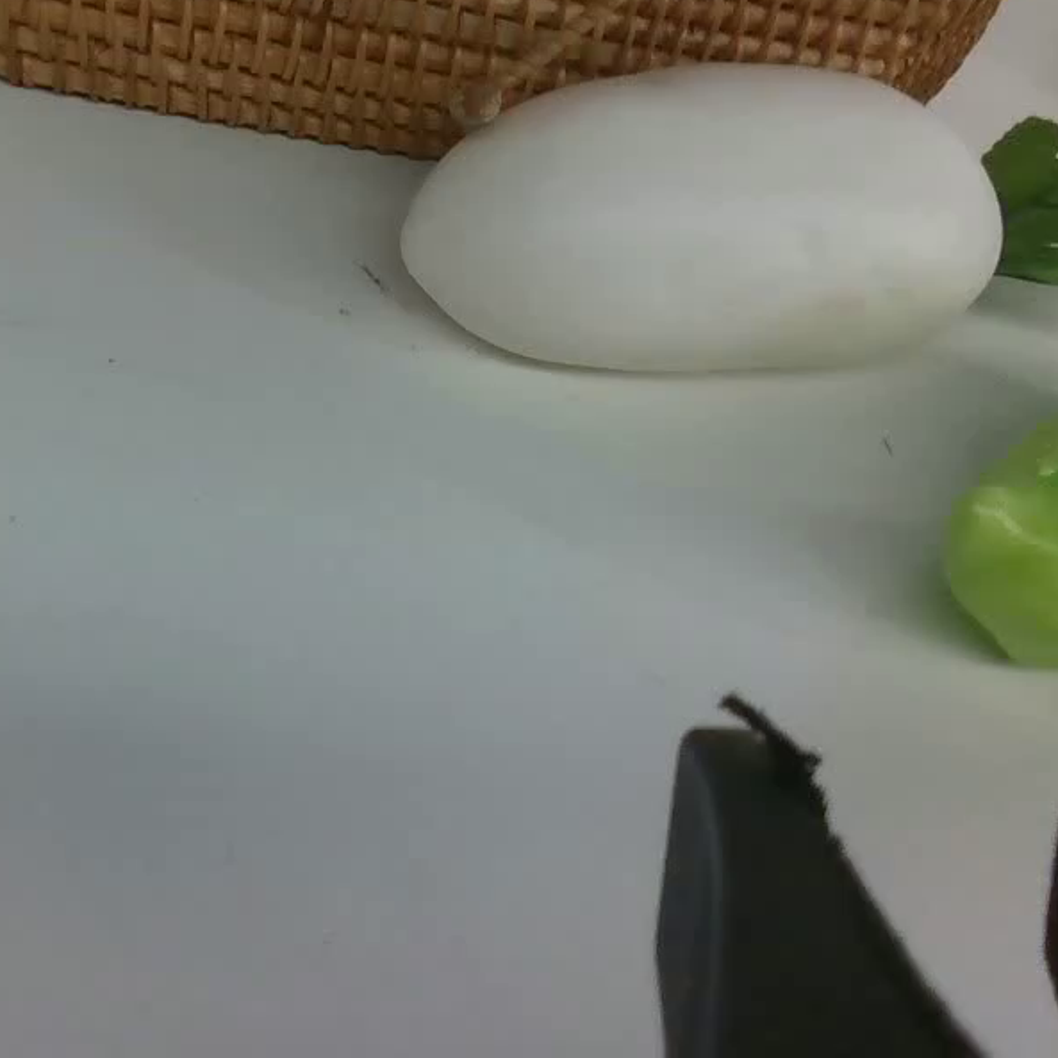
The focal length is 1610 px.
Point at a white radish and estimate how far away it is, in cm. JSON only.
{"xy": [710, 216], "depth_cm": 29.1}
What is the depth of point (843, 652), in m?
0.292
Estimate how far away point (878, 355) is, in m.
0.326
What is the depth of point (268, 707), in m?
0.239
